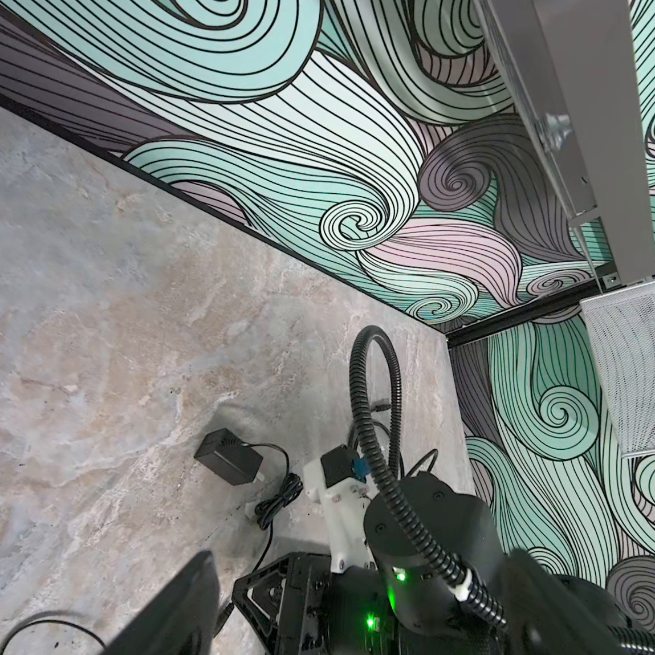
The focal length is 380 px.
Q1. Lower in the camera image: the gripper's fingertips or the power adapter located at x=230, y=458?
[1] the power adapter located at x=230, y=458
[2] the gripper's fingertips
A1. [2]

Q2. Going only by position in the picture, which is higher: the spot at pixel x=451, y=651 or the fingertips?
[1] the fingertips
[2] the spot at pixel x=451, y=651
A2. [1]

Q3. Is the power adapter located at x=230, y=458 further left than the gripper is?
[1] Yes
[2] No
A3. [1]

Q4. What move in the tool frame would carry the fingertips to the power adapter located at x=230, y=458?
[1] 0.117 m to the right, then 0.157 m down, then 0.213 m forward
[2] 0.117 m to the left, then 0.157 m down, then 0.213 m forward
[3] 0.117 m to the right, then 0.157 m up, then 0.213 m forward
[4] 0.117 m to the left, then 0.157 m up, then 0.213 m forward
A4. [2]

